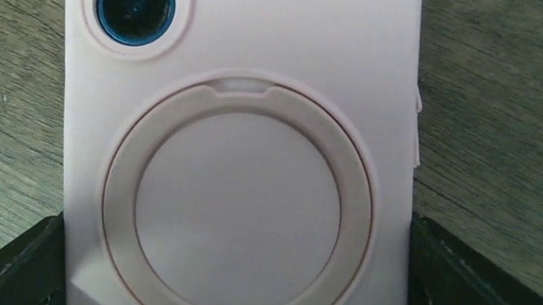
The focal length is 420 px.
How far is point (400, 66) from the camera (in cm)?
8.4
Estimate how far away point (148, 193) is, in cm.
8.4
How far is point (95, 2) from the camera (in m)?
0.084
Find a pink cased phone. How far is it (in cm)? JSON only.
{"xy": [241, 52], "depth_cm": 8.3}
